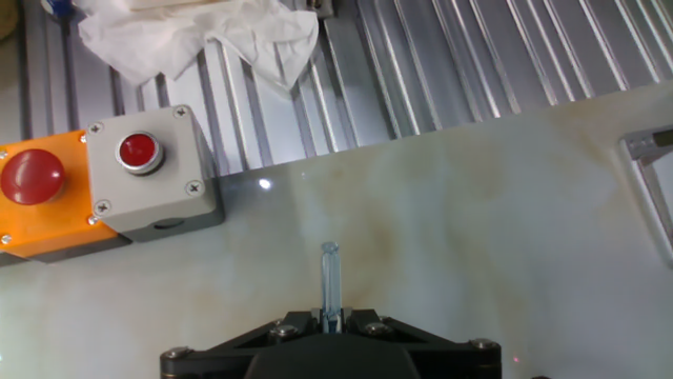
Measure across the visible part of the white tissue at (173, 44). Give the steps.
Physical size ≈ 21.4 cm
Edges: (85, 44), (314, 44)
Size in the image = 314 - 85 = 229 px
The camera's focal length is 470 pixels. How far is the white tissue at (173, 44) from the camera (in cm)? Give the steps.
Distance from the camera = focal length · physical size / size in the image = 470 · 21.4 / 229 = 43.9 cm
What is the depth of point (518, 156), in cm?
44.2
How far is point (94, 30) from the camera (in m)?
0.44
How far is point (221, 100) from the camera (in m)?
0.44
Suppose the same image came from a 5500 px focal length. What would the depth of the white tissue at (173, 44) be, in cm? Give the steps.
Distance from the camera = focal length · physical size / size in the image = 5500 · 21.4 / 229 = 514.0 cm
